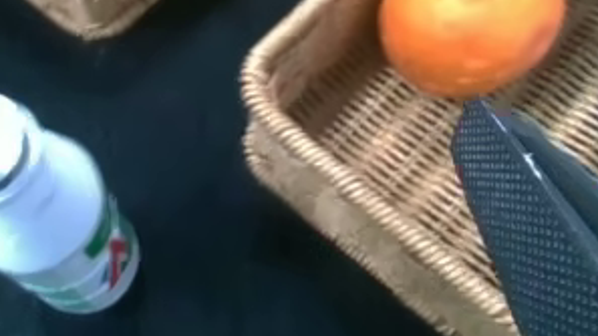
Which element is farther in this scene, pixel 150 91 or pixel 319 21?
pixel 150 91

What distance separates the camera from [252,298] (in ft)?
0.987

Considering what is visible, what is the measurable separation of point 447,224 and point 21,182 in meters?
0.201

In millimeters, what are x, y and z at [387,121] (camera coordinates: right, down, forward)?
(41, -23, 332)

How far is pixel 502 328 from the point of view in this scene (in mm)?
252

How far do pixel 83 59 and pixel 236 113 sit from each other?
0.297ft

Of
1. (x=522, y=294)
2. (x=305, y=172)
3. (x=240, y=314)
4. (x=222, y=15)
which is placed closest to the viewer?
(x=522, y=294)

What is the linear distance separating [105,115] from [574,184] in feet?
0.874

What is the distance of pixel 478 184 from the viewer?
0.124 m

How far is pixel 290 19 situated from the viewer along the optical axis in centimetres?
27.6

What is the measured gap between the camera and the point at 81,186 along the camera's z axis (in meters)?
0.207

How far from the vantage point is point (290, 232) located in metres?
0.313

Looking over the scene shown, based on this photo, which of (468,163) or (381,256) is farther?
(381,256)

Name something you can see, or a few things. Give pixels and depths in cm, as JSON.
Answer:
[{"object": "bottle", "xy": [49, 226], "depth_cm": 19.7}]

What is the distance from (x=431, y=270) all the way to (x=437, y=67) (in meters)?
0.092

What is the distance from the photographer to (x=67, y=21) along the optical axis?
341mm

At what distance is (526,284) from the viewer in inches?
4.28

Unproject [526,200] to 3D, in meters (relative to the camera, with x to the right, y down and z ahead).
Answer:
(0.034, 0.005, 0.108)
